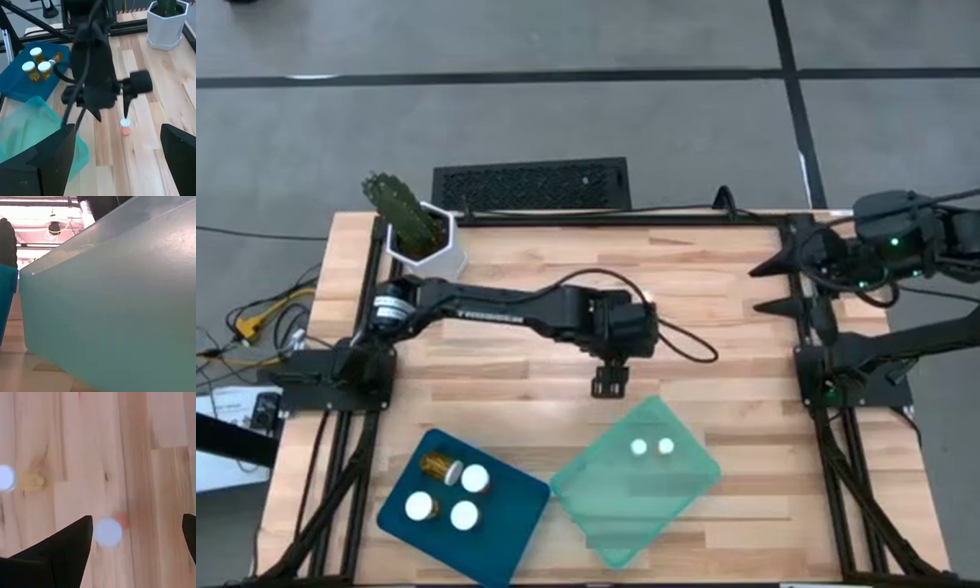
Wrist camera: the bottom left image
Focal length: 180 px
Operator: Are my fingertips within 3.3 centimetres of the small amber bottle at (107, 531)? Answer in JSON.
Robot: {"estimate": false}
